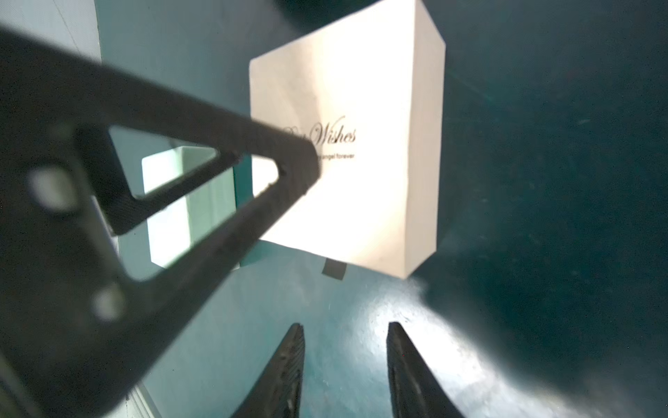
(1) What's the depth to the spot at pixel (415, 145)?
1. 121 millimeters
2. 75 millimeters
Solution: 2.
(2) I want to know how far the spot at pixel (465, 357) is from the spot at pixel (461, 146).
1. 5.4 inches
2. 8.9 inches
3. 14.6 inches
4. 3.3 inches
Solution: 4.
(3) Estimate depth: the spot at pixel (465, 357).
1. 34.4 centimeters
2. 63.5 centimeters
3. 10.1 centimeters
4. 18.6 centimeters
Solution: 3.
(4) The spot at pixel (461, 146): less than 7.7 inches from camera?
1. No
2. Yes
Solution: 2.
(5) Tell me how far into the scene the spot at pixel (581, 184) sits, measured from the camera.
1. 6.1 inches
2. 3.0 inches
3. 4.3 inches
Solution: 2.
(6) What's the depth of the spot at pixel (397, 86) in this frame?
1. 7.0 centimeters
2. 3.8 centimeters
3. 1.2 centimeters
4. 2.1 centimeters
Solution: 1.
